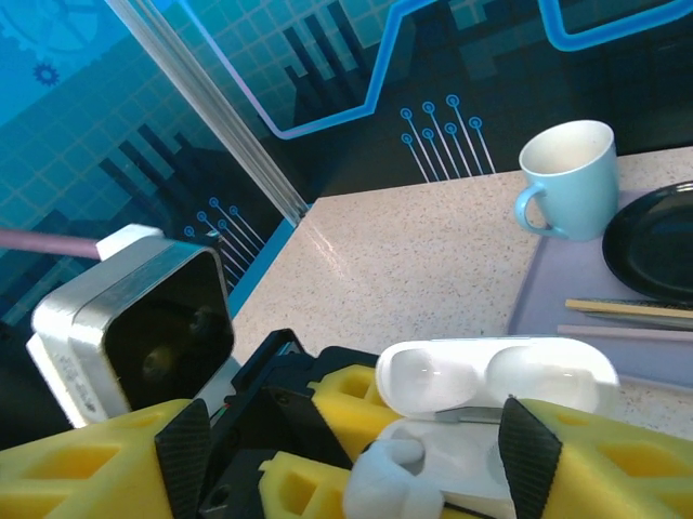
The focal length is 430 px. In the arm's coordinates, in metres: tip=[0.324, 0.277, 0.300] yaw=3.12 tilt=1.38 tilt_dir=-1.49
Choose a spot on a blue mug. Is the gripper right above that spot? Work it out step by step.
Blue mug: pixel (573, 178)
Where the gripper would land: (388, 453)
Error right in the image ≈ 0.129 m
Error up in the image ≈ 0.297 m
Image right, in the arm's axes = (cos(yaw), sin(yaw)) = (cos(3.12), sin(3.12)) = (-1.000, 0.022)
Image up, in the arm's axes = (-sin(yaw), cos(yaw)) = (-0.022, -1.000)
Move = error right · image right + error up · image up = 0.129 · (-1.000, 0.022) + 0.297 · (-0.022, -1.000) = (-0.136, -0.294) m
New position = tip + move = (0.324, 0.277) + (-0.136, -0.294) = (0.188, -0.017) m
Distance to move = √((-0.136)² + (-0.294)²) = 0.324 m
Lined up (within 0.02 m)? 0.324 ≥ 0.02, so no
